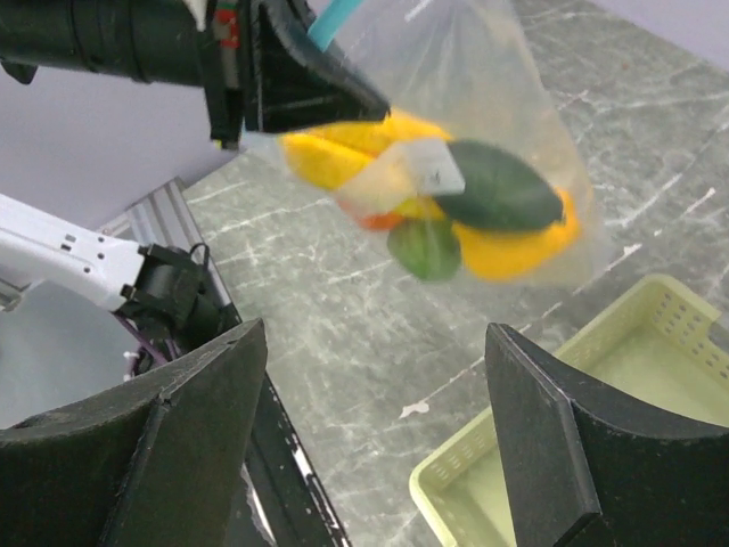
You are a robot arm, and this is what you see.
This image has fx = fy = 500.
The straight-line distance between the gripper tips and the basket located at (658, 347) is 43.6 cm.
